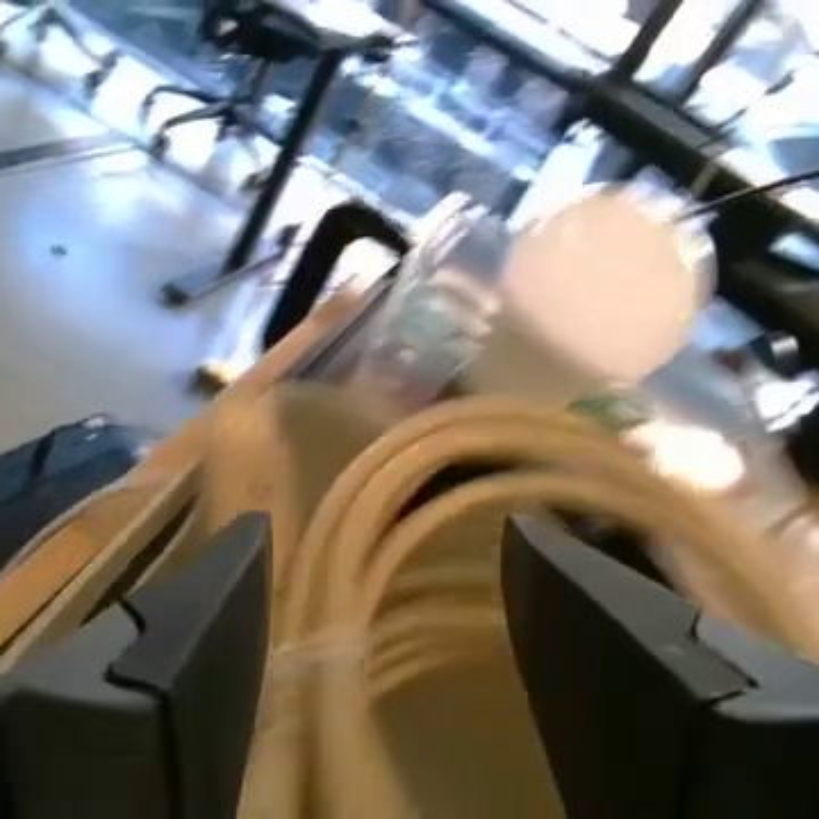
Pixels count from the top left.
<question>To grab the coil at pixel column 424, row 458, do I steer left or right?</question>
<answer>right</answer>
